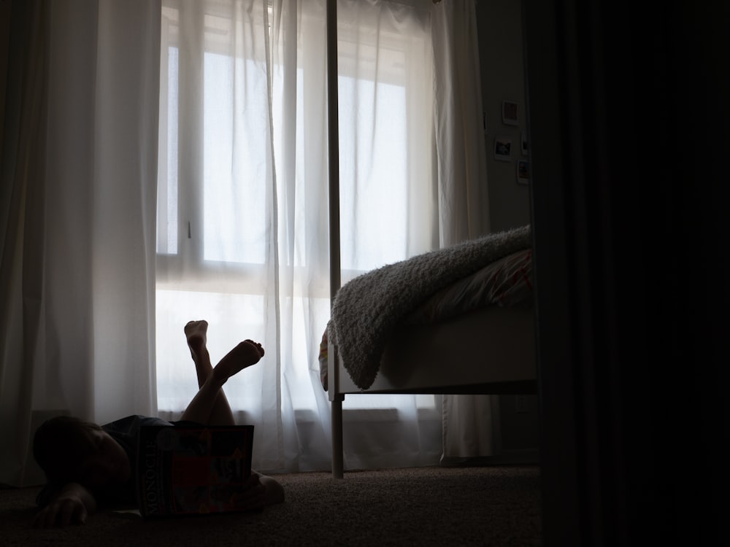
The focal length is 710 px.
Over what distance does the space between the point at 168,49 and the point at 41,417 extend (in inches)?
52.4

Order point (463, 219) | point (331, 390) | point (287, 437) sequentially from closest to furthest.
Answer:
point (331, 390) < point (287, 437) < point (463, 219)

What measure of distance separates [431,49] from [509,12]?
592mm

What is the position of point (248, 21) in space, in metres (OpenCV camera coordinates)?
(-0.43, -0.93, 2.60)

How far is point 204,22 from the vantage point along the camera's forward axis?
2553mm

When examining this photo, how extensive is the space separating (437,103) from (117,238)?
141cm

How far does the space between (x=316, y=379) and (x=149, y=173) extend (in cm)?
92

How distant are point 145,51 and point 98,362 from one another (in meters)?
1.06

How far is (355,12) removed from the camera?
9.30 feet

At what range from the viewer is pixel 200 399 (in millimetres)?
1721

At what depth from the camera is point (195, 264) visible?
2.45 meters

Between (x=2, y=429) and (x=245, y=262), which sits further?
(x=245, y=262)

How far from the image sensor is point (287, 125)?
261cm

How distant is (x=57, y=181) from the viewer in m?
2.26

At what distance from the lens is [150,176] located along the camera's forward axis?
7.79ft

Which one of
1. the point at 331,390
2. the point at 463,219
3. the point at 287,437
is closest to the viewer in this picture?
the point at 331,390

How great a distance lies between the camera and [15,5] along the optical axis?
2320 mm

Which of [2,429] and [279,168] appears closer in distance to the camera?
[2,429]

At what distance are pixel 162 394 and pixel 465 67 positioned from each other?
5.99 ft

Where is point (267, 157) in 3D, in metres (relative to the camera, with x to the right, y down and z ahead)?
(-0.35, -0.42, 2.53)

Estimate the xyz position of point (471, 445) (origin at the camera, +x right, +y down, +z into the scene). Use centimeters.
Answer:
(40, 65, 267)

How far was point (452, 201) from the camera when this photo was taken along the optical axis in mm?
2869
